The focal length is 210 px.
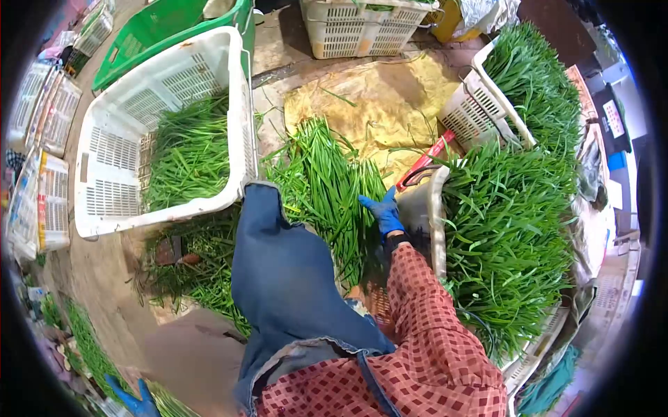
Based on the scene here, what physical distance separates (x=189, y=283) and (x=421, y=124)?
1.037 meters

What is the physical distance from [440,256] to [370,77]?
72.2 cm

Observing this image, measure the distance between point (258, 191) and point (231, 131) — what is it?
0.391 feet

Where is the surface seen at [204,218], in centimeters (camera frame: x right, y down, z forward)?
(-38.7, 7.0, 58.4)

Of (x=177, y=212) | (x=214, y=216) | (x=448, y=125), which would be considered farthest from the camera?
(x=448, y=125)

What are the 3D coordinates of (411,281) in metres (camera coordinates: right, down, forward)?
(0.149, 0.153, 0.343)

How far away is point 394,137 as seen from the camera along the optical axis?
0.727 meters

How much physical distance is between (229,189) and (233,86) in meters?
0.207

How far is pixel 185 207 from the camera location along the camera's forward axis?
321mm

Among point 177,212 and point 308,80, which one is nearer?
point 177,212

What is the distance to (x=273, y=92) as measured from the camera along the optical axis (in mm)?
724

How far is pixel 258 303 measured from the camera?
0.241 metres

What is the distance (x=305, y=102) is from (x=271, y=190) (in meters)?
0.419

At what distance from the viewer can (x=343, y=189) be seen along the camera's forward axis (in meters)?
0.648

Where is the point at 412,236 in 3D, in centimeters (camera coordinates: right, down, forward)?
(21.1, 10.1, 50.6)

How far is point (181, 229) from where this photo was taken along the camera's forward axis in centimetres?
59.4

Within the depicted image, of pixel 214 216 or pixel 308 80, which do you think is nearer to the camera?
pixel 214 216

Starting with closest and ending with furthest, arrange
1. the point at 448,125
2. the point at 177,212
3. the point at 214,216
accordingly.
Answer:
1. the point at 177,212
2. the point at 214,216
3. the point at 448,125

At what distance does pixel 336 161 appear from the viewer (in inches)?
26.09

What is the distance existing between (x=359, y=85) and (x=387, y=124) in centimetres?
19.3

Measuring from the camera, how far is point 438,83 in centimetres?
79.1

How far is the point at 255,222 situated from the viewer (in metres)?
0.313
